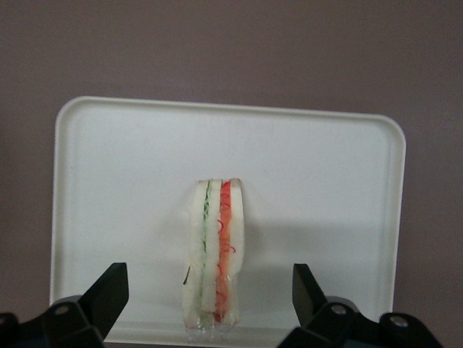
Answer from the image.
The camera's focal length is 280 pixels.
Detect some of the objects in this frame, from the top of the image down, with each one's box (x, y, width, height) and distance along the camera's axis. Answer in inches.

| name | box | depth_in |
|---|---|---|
| white tray | [51, 97, 354, 250] | 12.4 |
| wrapped sandwich | [183, 178, 61, 161] | 10.4 |

